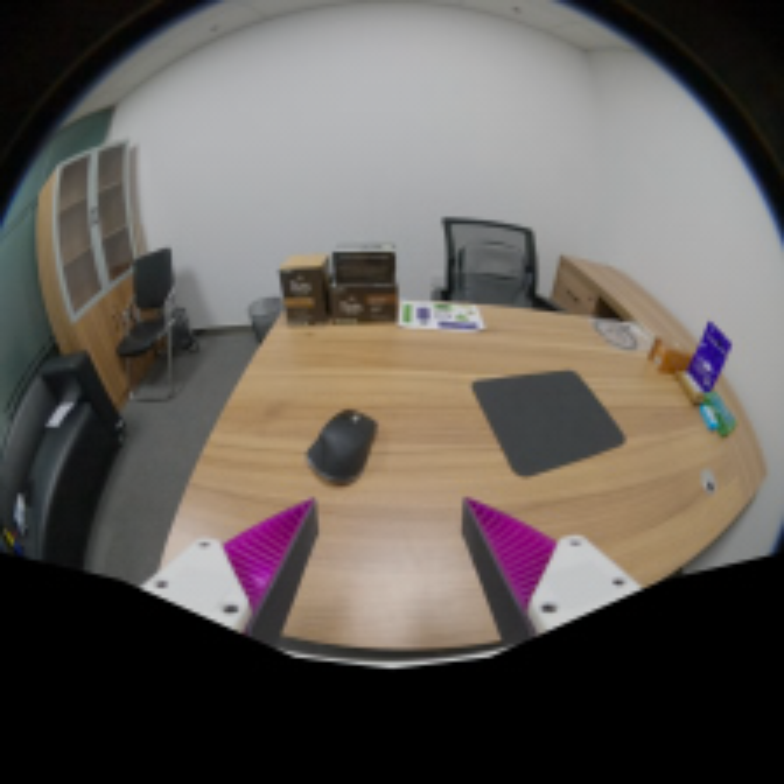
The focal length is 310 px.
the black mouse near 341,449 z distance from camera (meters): 0.37
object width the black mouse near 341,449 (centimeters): 6
